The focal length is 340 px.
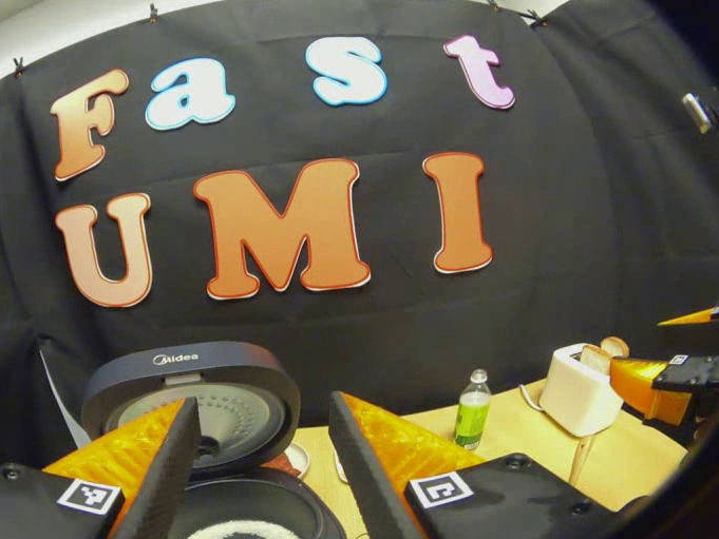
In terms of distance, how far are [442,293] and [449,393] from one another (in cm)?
28.0

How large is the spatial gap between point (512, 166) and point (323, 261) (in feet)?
1.72

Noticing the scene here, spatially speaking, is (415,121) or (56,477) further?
(415,121)

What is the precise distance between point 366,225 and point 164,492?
64.9 cm

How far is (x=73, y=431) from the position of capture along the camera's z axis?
2.258ft

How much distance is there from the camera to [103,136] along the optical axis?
0.59 m

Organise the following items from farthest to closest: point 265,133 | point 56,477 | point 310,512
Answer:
point 265,133
point 310,512
point 56,477

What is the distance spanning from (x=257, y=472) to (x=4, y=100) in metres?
1.35

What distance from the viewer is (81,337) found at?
70.0cm

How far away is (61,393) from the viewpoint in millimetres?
686

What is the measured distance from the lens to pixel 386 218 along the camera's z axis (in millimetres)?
694

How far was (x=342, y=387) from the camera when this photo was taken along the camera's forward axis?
72.9 centimetres

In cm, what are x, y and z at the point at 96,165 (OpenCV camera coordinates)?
(-61.0, -29.4, 59.0)

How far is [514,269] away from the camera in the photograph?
2.437 feet

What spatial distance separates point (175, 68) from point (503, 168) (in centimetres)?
83.7

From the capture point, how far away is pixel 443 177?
0.71 m

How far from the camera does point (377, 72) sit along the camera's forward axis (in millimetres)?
668

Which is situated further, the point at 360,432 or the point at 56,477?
the point at 360,432

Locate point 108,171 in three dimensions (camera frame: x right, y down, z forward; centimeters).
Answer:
(-57.1, -26.9, 59.6)

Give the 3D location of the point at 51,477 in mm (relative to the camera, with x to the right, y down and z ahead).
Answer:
(-74, 69, 45)

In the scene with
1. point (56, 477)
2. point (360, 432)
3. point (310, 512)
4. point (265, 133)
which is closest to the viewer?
point (56, 477)

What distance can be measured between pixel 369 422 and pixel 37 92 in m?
1.22

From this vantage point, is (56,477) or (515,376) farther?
(515,376)
